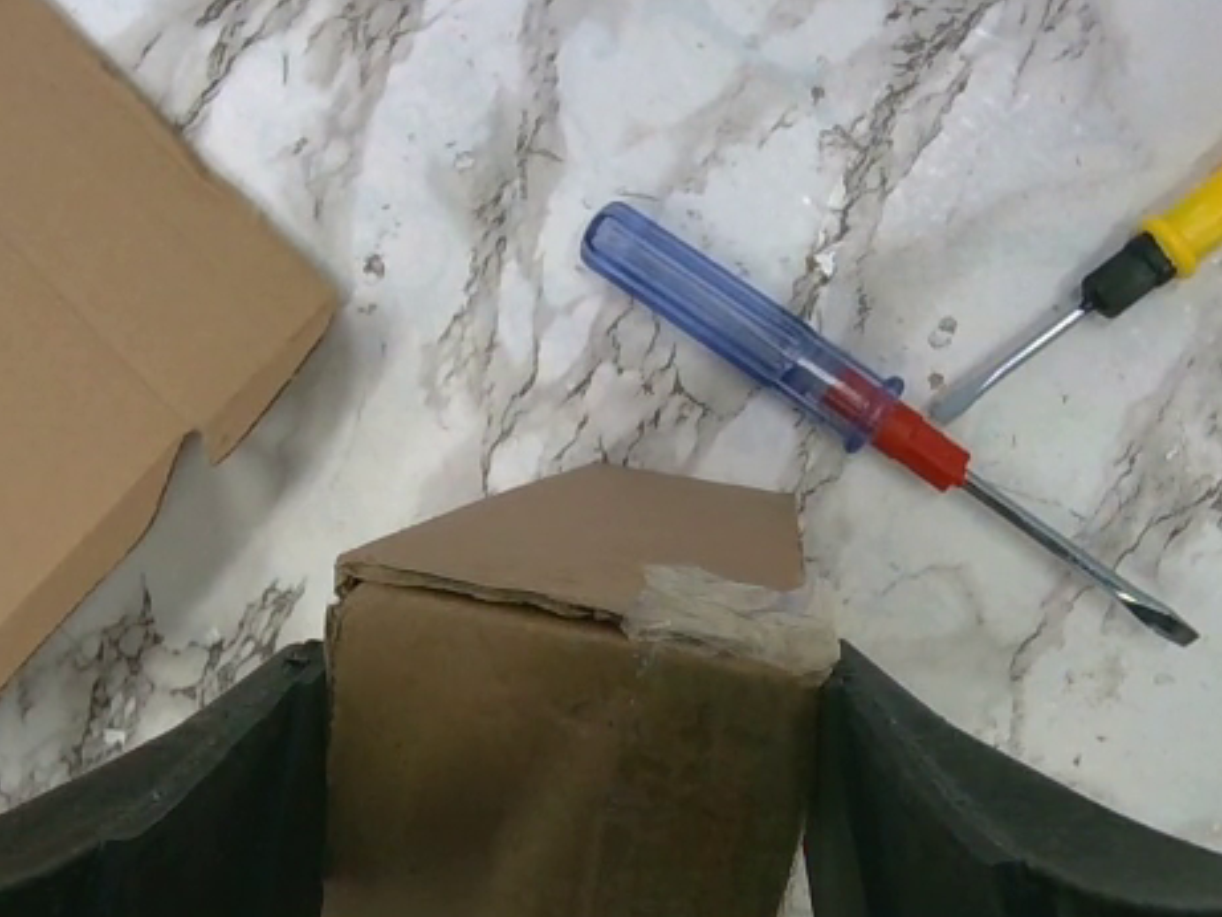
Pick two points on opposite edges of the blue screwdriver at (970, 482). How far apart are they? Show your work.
Real size ~ 19.3 cm
Endpoints: (594, 217), (1194, 640)
Size in pixels = sqrt((1194 - 594)**2 + (640 - 217)**2) = 734 px
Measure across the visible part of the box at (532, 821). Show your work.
Real size ~ 5.7 cm
Endpoints: (331, 805), (796, 842)
Size in pixels = sqrt((796 - 331)**2 + (842 - 805)**2) = 466 px
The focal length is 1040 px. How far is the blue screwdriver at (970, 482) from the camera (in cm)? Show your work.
Distance = focal length * real size / size in pixels = 1040 * 19.3 / 734 = 27.3 cm
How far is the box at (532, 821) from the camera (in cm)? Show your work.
Distance = focal length * real size / size in pixels = 1040 * 5.7 / 466 = 12.7 cm
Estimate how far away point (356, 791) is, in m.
0.13
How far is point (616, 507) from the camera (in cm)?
21.0
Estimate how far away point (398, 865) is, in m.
0.13
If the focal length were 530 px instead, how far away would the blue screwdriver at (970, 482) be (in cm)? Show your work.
Distance = focal length * real size / size in pixels = 530 * 19.3 / 734 = 13.9 cm
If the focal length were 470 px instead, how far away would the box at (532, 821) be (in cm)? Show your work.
Distance = focal length * real size / size in pixels = 470 * 5.7 / 466 = 5.7 cm
